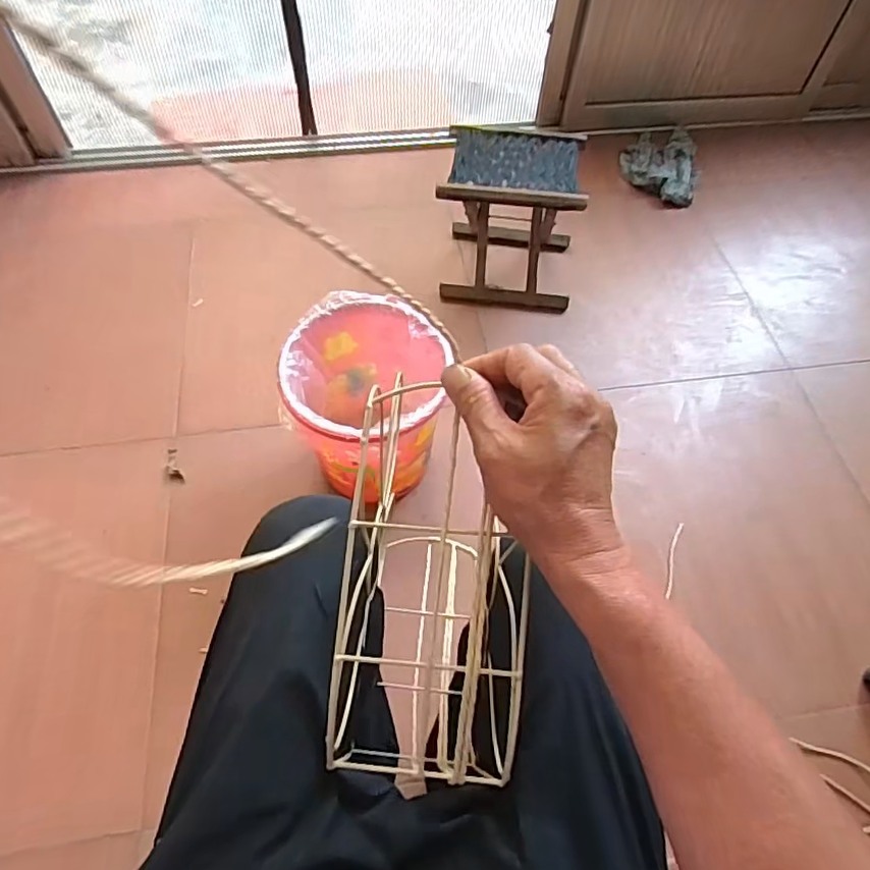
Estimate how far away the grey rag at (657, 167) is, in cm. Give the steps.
Edges: (677, 127), (677, 208)
Physical size ≈ 20.3 cm
Apparent size = 208 - 127 = 81 px
Focal length ≈ 600 px
Depth = focal length × physical size / apparent size = 600 × 20.3 / 81 = 150.4 cm
